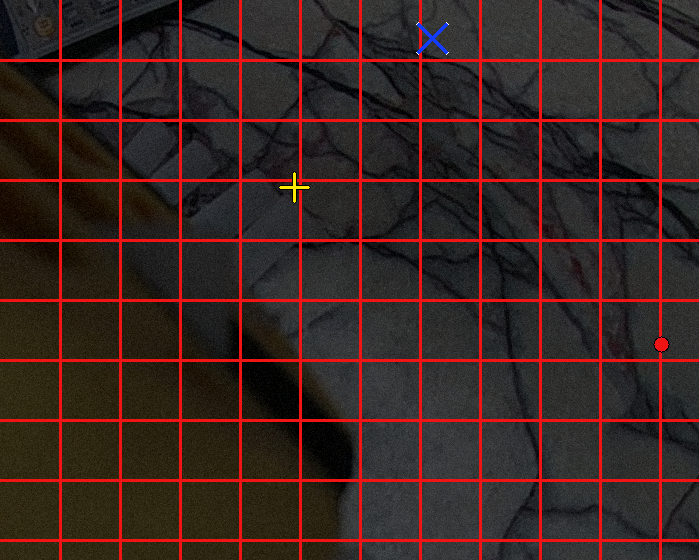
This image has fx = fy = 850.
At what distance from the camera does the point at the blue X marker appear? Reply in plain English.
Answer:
About 14.4 in from the camera.
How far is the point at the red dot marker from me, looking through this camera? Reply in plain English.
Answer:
10.5 in, roughly.
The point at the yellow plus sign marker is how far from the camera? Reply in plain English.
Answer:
12.9 in from the camera.
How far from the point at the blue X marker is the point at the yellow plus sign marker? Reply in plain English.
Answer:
Close to 4.1 in.
